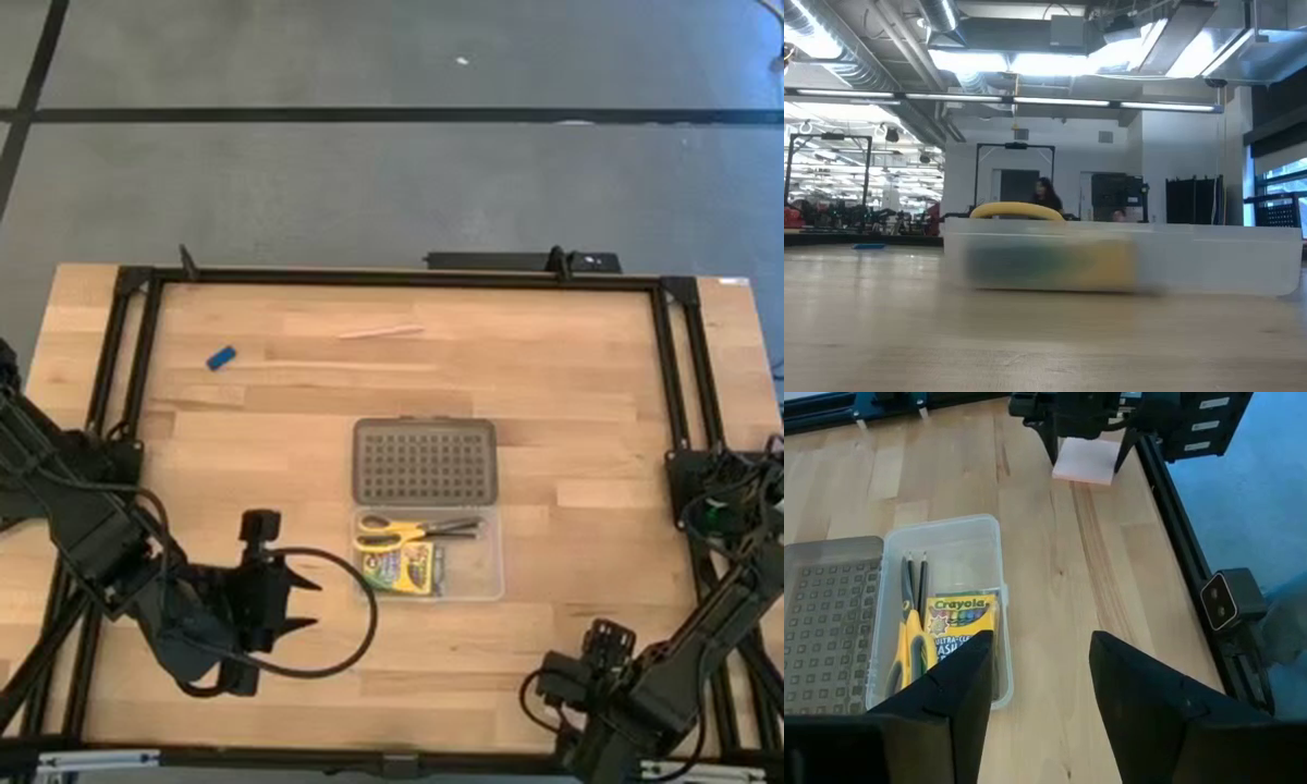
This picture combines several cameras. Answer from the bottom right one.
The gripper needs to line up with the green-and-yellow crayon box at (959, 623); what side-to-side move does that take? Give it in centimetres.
left 5.8

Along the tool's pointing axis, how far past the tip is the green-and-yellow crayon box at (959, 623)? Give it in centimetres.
20.9

